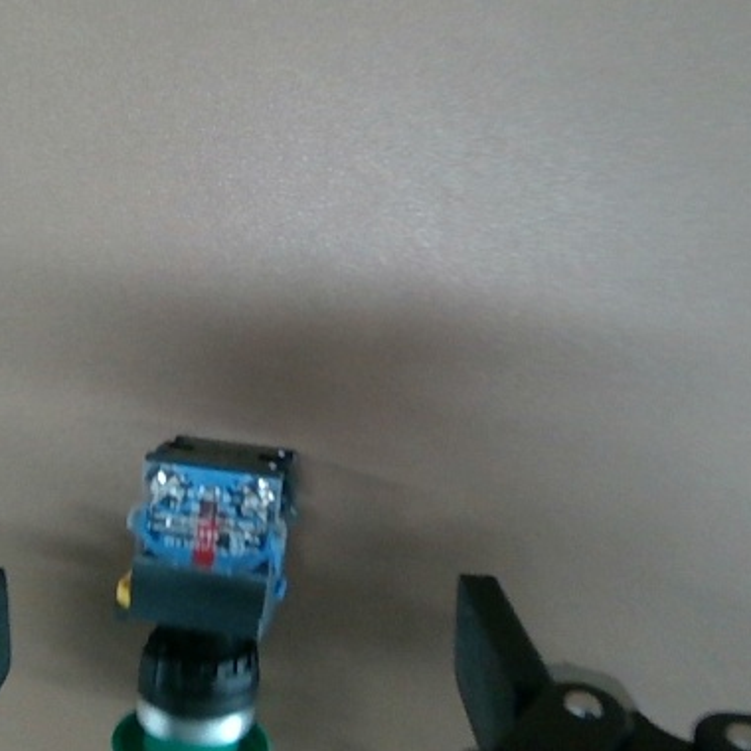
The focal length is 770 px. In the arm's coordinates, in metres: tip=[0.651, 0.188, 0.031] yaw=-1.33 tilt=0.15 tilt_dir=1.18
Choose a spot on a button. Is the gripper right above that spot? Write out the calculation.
Button: at (210, 520)
Going straight down, the gripper lands at: (244, 581)
Offset right in the image ~ -0.008 m
Offset up in the image ~ 0.013 m
Image right, in the arm's axes = (cos(yaw), sin(yaw)) = (cos(-1.33), sin(-1.33)) = (0.238, -0.971)
Image up, in the arm's axes = (-sin(yaw), cos(yaw)) = (0.971, 0.238)
Move = offset right * image right + offset up * image up = -0.008 * (0.238, -0.971) + 0.013 * (0.971, 0.238) = (0.011, 0.011) m
Target = tip + move = (0.651, 0.188) + (0.011, 0.011) = (0.662, 0.199) m
Length of the move = sqrt(0.011**2 + 0.011**2) = 0.016 m
Lined up (within 0.02 m)? 0.016 < 0.02, so yes
